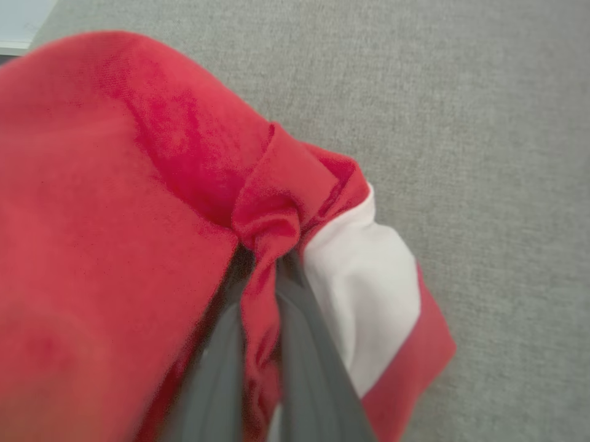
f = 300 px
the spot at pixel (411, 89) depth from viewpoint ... 0.134 metres.
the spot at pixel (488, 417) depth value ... 0.094 metres.
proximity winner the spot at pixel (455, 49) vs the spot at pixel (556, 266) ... The spot at pixel (556, 266).
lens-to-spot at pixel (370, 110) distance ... 0.131 metres.
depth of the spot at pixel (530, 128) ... 0.125 metres.
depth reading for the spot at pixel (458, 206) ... 0.115 metres.
